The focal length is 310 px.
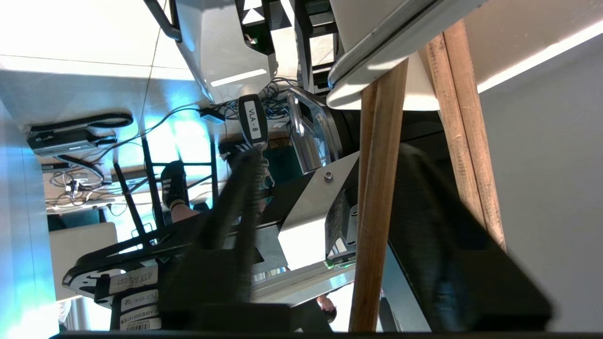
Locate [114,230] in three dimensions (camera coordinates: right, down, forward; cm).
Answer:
(-136.2, 42.9, 223.3)

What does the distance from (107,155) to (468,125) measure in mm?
1724

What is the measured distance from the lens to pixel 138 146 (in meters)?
1.494

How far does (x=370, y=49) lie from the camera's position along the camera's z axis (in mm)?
79

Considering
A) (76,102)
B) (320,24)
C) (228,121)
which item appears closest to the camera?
(320,24)

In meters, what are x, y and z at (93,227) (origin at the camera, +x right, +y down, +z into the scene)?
(-1.496, 0.397, 2.205)

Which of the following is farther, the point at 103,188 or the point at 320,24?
the point at 103,188

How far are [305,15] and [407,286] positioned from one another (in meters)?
0.504

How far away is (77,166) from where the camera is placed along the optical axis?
152.0 centimetres

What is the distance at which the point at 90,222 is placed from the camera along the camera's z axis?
2274 millimetres

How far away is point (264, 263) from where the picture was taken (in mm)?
398

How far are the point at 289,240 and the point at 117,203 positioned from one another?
226.2 cm

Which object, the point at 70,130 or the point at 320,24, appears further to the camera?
the point at 70,130

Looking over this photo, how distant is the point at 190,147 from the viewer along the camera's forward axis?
5.432ft

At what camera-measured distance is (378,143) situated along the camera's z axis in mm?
90

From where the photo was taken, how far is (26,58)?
31.45 inches

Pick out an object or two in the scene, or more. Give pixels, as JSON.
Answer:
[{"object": "chopsticks", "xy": [376, 212]}]

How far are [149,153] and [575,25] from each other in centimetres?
168.2
